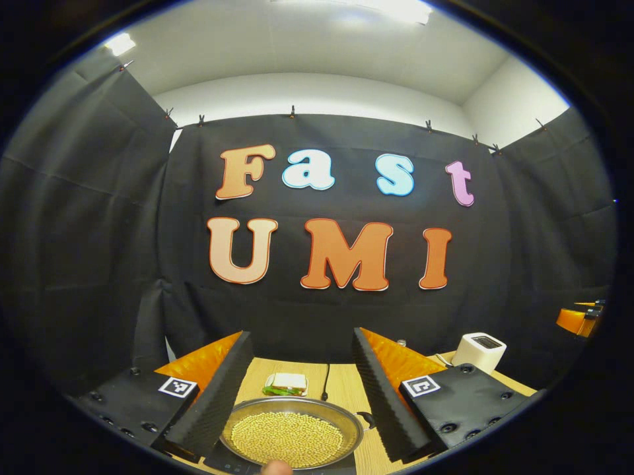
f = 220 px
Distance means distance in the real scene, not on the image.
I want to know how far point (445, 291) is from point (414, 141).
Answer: Roughly 79.5 cm in a straight line.
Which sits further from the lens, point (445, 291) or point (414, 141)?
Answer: Point (414, 141).
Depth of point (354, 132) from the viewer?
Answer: Maybe 87.5 cm.
